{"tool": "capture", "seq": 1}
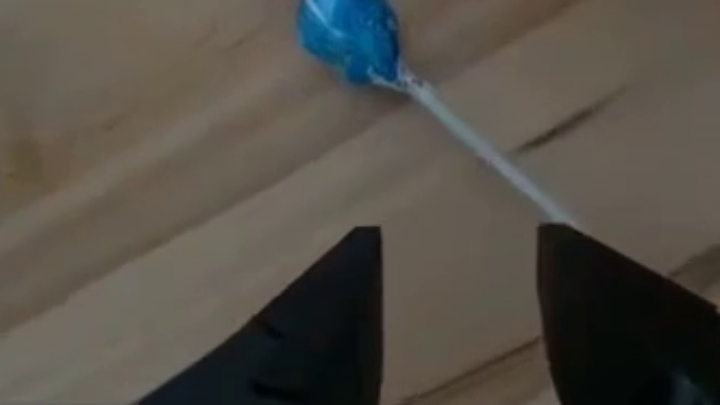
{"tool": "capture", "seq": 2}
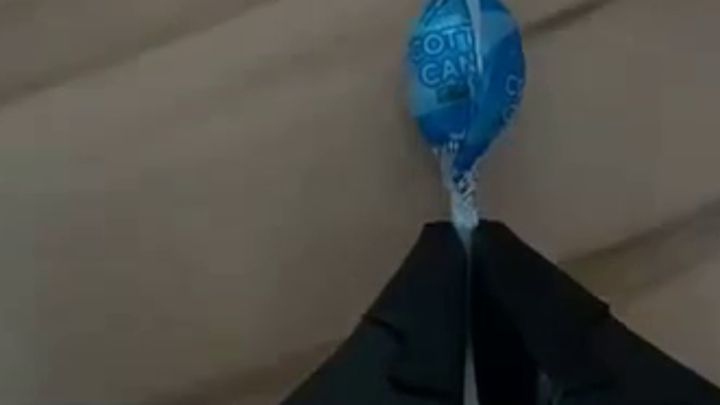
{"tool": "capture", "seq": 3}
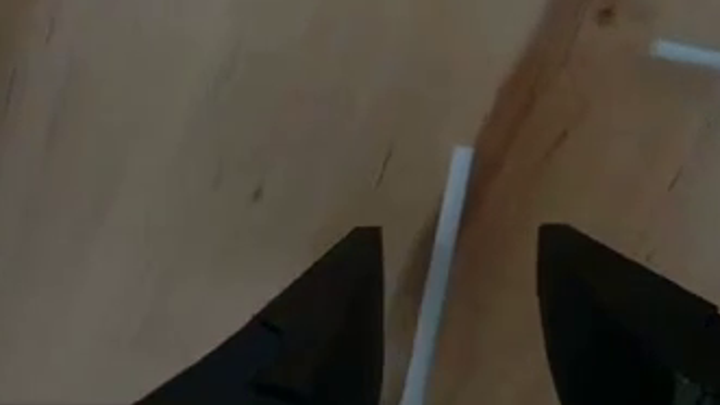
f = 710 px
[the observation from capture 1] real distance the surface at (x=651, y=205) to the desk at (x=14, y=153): 15 centimetres
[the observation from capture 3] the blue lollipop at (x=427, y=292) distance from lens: 12 centimetres
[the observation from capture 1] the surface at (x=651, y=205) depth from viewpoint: 15 centimetres
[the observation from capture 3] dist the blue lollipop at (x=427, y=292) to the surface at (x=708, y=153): 5 centimetres
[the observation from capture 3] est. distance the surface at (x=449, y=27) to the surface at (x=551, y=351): 5 centimetres
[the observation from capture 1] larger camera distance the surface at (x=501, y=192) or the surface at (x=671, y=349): the surface at (x=501, y=192)
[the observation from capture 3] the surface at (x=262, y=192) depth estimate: 11 centimetres
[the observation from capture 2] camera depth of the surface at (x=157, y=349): 11 centimetres
